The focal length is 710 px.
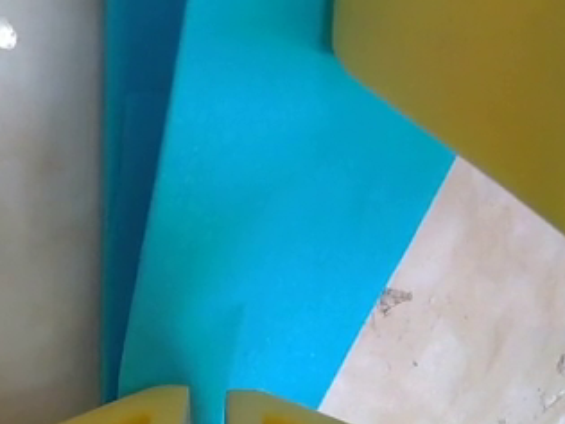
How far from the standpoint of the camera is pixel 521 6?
0.06 metres

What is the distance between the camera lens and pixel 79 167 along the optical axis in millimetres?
87

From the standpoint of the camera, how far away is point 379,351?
137mm

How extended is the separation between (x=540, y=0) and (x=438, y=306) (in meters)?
0.10

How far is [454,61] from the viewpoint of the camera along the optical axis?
0.07 m

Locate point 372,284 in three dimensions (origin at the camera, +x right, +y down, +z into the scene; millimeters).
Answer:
(15, 12, 127)

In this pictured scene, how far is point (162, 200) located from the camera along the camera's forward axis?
9.1 centimetres

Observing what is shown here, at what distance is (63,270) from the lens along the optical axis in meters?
0.09

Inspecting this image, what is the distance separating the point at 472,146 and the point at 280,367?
5.8cm

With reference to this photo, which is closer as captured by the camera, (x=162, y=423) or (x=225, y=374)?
(x=162, y=423)

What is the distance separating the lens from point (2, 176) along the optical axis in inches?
3.16

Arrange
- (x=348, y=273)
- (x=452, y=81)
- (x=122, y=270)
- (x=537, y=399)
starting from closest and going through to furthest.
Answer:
(x=452, y=81), (x=122, y=270), (x=348, y=273), (x=537, y=399)

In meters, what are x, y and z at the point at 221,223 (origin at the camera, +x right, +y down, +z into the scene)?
(-0.009, 0.002, 0.098)

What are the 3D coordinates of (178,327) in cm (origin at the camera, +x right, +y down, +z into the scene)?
(-1.4, 1.6, 9.7)

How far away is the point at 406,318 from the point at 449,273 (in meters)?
0.02

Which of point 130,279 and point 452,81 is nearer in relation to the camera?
point 452,81

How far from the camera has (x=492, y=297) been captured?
0.537 ft

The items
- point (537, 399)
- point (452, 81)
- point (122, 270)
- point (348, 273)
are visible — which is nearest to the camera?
point (452, 81)

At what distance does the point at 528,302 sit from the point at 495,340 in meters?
0.01

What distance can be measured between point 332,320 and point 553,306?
0.285ft

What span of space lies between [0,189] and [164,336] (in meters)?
0.03

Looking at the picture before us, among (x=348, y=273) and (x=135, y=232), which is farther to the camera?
(x=348, y=273)

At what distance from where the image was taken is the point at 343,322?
12.4 centimetres
